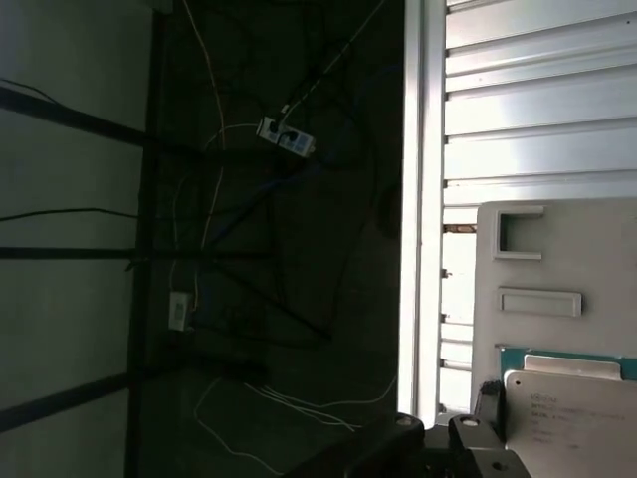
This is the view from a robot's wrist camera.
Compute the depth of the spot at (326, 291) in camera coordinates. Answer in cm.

116.4 centimeters

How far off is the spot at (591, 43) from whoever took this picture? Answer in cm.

28.1 centimeters

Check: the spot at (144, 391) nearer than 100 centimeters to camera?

nope

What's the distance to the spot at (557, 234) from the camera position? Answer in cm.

27.7 centimeters

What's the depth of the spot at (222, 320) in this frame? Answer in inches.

51.1 inches

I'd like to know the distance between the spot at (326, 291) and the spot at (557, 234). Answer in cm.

90.8 centimeters

